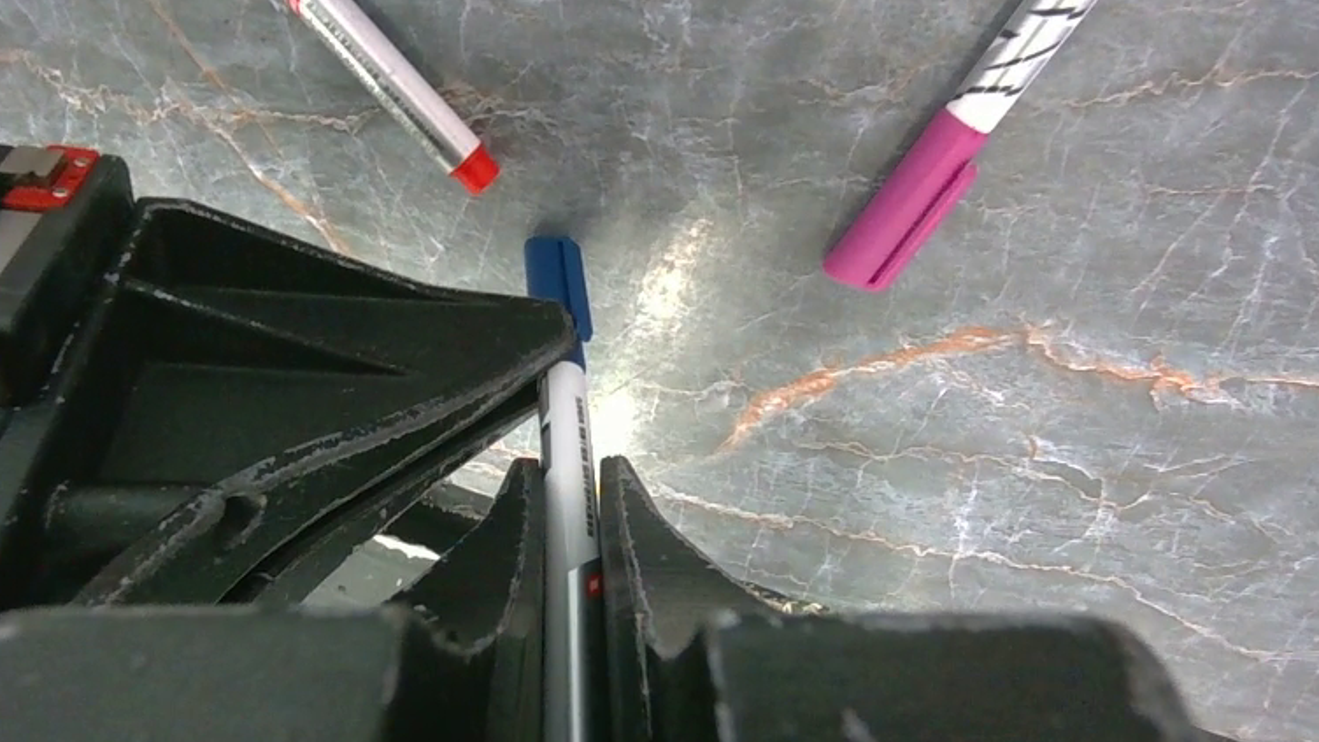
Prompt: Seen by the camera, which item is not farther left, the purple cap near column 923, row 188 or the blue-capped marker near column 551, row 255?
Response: The purple cap

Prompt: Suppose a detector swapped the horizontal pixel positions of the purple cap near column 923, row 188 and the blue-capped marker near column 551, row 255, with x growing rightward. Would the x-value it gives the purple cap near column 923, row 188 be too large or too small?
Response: Too small

